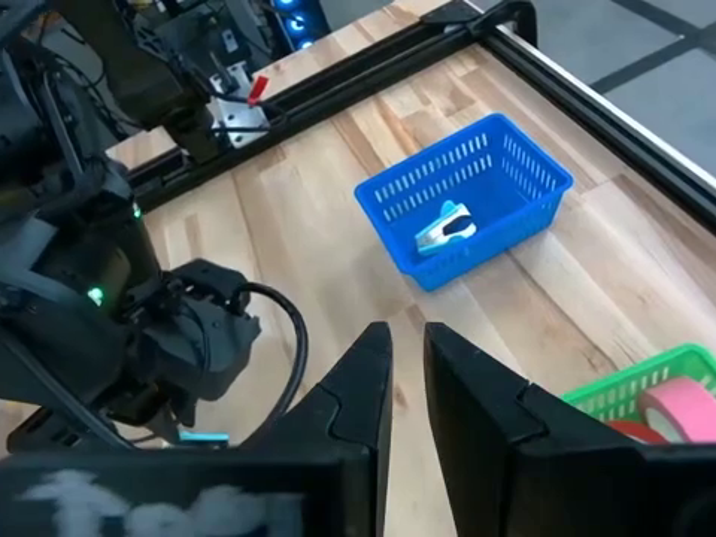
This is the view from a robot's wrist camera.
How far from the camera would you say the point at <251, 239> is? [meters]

Around 0.530 m.

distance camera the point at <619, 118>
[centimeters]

Looks like 44.9 cm.

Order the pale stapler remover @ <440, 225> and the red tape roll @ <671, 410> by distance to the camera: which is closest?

The red tape roll is closest.

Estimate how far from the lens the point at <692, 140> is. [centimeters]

Close to 149.6 cm.

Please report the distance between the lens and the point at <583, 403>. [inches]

It's roughly 11.4 in from the lens.

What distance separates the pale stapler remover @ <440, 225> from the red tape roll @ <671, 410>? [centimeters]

They're about 23.9 cm apart.

